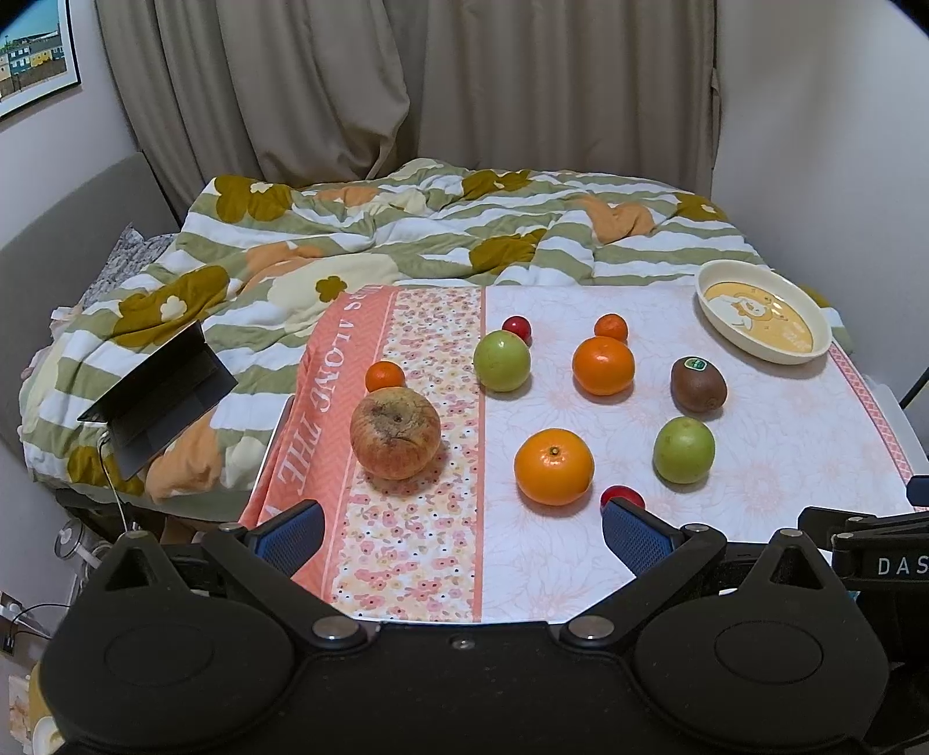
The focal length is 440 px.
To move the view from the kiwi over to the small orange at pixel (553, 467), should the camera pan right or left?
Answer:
Left
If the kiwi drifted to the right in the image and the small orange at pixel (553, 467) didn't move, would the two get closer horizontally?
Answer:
No
